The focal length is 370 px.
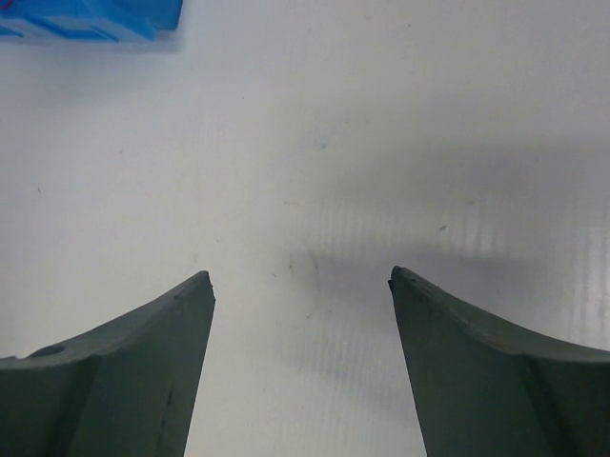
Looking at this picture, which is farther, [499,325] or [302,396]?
[302,396]

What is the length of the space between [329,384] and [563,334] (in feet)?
0.371

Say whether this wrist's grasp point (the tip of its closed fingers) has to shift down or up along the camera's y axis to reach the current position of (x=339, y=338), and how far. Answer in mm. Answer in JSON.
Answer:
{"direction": "down", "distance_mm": 38}

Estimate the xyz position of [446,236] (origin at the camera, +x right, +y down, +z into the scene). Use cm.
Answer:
(6.5, 0.1, 17.3)

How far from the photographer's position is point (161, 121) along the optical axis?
10.82 inches

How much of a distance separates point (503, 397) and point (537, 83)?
0.144 m

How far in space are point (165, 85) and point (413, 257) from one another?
0.219m

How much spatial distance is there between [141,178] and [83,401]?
0.819 ft

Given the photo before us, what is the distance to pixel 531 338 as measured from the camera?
78mm

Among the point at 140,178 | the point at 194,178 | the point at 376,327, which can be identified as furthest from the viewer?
the point at 140,178

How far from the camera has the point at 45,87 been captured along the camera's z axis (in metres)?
0.364

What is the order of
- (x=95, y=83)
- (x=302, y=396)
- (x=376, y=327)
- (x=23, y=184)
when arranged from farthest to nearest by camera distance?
(x=23, y=184) > (x=95, y=83) > (x=302, y=396) > (x=376, y=327)

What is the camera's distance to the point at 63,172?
1.126ft

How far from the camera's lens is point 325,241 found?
0.671ft

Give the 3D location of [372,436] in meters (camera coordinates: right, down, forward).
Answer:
(0.034, 0.103, 0.188)

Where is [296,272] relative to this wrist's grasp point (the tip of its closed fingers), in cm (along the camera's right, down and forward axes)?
(-0.4, 0.5, 6.4)

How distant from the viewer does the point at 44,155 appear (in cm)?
36.1

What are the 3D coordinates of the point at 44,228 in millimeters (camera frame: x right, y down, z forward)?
(-254, -5, 357)

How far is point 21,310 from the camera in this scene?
37.6 cm

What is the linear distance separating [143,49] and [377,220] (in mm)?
236

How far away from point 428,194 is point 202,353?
0.122m

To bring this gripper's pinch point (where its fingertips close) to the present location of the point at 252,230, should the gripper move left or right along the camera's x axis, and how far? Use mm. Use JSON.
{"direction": "left", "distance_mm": 32}

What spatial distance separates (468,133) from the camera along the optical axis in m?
0.169

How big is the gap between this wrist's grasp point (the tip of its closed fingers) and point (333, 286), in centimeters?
5.5

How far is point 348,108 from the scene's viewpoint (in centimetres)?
20.0

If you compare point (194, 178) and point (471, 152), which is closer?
point (471, 152)

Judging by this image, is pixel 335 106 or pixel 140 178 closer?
pixel 335 106
